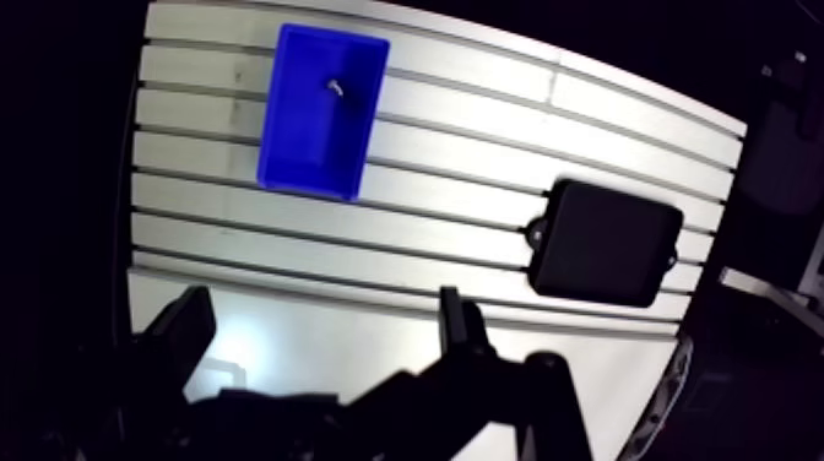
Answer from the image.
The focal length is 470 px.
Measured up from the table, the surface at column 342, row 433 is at 44.5 centimetres.
